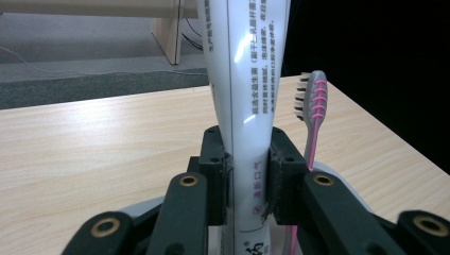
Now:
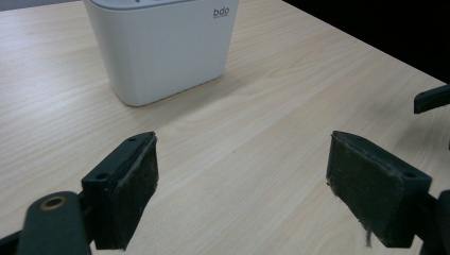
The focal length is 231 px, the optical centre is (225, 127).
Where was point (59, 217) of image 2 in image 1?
on the gripper
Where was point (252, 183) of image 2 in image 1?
out of view
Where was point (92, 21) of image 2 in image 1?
out of view
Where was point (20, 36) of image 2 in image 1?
[30, 160]
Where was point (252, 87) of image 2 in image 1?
out of view
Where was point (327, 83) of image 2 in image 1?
out of view
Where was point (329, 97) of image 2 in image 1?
out of view
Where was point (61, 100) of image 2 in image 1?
out of view
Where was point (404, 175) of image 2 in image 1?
on the gripper
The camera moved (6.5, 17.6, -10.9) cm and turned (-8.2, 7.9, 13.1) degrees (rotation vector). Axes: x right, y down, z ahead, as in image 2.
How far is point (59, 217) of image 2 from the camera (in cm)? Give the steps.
Same point in image 1: it moves with the camera, so can't triangulate
Depth ≈ 5.6 cm
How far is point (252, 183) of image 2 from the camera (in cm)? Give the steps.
Same point in image 1: out of view, so can't triangulate
Depth ≈ 22.2 cm
